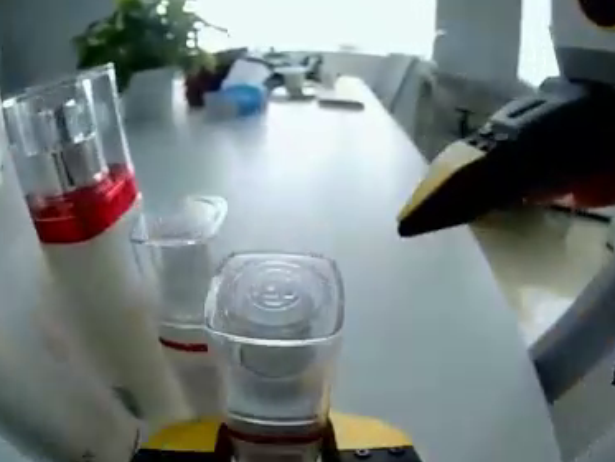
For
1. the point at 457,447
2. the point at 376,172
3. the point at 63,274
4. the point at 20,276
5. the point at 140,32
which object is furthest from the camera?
the point at 140,32

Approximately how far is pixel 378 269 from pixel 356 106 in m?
0.698

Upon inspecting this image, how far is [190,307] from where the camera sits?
99 mm

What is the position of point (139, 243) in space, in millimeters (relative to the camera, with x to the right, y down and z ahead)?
(-46, 3, 89)

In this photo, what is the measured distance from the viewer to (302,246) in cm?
30.2

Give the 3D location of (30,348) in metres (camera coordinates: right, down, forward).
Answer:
(-0.067, 0.028, 0.062)

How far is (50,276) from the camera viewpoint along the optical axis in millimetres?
77

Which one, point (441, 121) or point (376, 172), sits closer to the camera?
point (376, 172)

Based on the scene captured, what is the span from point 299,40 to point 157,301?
2151mm

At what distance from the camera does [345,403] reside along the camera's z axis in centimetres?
17.3

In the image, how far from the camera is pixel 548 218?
6.712ft

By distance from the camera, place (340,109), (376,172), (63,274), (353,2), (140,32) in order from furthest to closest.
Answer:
(353,2)
(340,109)
(140,32)
(376,172)
(63,274)

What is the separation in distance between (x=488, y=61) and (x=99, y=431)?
2.387 meters

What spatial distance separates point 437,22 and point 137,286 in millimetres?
2233

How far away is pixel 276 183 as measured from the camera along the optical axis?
16.37 inches

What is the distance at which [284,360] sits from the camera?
2.51 inches

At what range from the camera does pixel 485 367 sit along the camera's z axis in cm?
19.5

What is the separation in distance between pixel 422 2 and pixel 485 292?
214.6 centimetres

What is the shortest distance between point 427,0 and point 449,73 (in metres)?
0.502

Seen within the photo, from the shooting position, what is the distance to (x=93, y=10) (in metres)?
1.676

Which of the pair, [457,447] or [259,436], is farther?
[457,447]

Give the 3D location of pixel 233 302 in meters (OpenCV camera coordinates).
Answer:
(-0.015, 0.015, 0.069)

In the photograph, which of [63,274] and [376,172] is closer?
[63,274]
